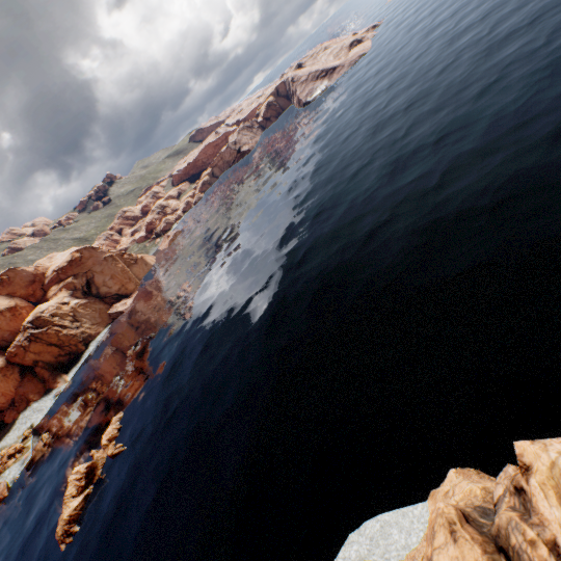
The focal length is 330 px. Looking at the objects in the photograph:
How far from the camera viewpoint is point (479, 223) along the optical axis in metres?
32.3

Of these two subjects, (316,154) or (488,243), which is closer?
(488,243)

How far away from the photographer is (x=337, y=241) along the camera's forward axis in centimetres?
4647

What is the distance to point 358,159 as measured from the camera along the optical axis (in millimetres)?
61512

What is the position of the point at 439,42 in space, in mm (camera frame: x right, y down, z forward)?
(35549, -53180, 78351)

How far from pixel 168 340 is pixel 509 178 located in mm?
54328

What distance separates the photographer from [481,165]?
3822cm

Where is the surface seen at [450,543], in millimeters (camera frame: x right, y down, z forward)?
(5130, 7991, 9809)

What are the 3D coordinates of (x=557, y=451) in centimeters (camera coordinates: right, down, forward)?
(717, 445, 860)

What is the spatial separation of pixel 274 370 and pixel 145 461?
65.8 ft

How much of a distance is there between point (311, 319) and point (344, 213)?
20.2m

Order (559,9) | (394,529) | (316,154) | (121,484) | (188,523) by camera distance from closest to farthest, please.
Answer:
1. (394,529)
2. (188,523)
3. (121,484)
4. (559,9)
5. (316,154)

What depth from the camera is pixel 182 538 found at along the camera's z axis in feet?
91.6

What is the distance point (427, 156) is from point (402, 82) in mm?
39223

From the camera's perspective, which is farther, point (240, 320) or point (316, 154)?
point (316, 154)

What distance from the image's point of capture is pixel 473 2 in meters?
83.0

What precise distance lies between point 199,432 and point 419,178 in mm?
41494

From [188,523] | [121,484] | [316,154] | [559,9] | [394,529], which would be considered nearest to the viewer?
[394,529]

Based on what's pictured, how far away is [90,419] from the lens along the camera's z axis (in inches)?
2258

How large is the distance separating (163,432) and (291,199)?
4868 centimetres

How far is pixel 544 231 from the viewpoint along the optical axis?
2736 cm

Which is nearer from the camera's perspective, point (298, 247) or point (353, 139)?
point (298, 247)

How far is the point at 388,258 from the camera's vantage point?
122 ft
